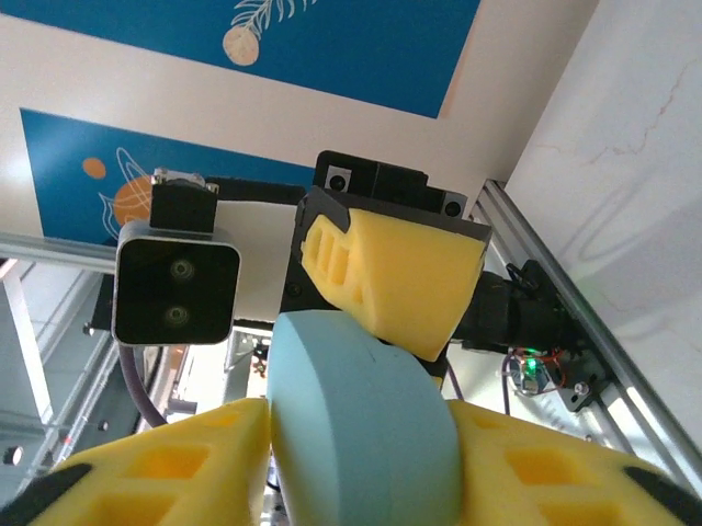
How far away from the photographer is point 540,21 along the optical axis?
59.8 centimetres

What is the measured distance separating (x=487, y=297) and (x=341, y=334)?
0.405 metres

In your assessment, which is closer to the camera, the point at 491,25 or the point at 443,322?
the point at 443,322

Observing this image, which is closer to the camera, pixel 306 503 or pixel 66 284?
pixel 306 503

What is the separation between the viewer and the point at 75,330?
179.49 inches

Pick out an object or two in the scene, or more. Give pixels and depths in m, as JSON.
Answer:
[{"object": "case", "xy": [362, 438], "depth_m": 0.068}]

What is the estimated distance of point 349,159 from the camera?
0.161m

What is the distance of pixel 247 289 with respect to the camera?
0.562 feet

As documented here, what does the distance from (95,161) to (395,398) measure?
75.9 centimetres

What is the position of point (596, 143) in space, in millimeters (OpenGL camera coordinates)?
(290, 141, -502)

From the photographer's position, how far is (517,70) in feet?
2.089

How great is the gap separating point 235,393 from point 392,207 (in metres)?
0.978

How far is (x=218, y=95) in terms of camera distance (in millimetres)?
634

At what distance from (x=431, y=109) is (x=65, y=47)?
52.6 cm

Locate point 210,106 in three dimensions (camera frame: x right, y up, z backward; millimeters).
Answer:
(-208, 234, -643)

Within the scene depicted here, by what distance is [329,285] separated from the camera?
114mm

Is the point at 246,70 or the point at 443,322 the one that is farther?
the point at 246,70

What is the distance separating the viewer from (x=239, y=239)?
0.167 metres
